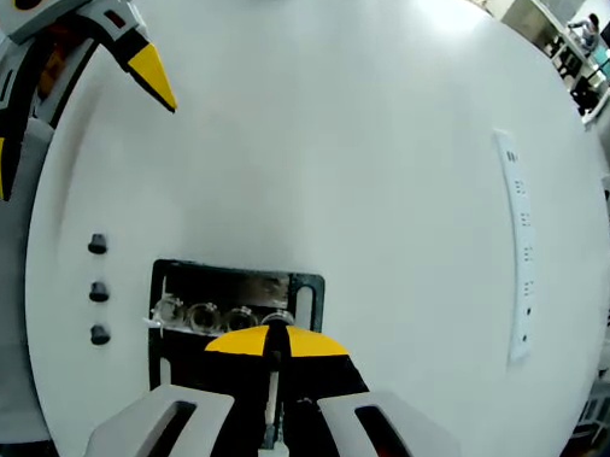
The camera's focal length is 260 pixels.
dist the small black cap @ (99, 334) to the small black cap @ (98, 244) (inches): 3.2
